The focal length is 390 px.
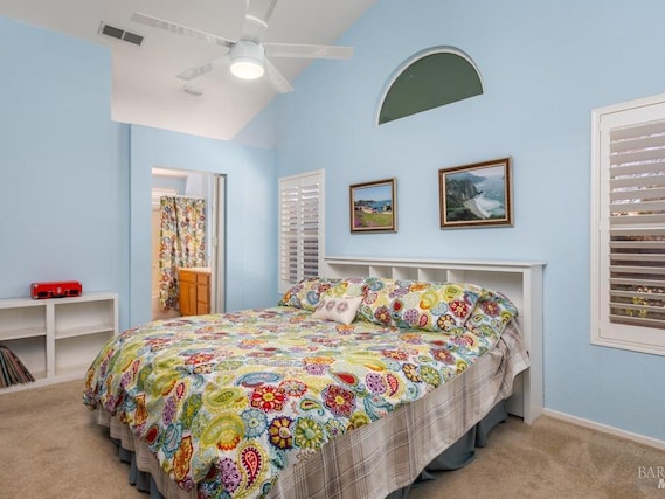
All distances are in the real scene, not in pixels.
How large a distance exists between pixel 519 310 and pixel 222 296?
3.10 m

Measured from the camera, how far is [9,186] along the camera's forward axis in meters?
3.18

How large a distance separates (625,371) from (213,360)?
2.34 m

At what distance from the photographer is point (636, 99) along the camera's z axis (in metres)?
2.26

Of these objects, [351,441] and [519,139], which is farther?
[519,139]

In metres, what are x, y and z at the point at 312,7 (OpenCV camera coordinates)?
(-0.18, -2.22, 3.61)

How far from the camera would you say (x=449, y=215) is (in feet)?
10.2

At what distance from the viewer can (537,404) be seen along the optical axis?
258cm

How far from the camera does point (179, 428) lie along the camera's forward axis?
1405mm

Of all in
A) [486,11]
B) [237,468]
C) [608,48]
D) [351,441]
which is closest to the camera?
[237,468]

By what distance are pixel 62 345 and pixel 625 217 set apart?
14.5 feet

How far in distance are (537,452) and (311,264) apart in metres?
2.73

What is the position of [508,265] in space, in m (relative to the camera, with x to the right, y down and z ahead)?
(1.14, 0.11, 2.57)

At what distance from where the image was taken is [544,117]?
8.61ft

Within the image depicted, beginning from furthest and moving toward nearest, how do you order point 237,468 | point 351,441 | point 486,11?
point 486,11, point 351,441, point 237,468

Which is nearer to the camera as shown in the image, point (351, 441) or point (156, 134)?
point (351, 441)

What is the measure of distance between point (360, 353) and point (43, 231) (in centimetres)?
306

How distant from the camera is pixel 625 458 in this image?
2112 mm

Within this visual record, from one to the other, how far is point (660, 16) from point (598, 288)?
154 cm

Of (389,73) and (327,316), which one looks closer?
(327,316)

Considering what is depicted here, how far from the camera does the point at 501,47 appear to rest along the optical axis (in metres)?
2.82

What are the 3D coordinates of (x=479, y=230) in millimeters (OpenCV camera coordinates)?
(1100, -140, 2962)

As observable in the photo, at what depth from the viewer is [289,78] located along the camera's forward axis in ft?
14.9
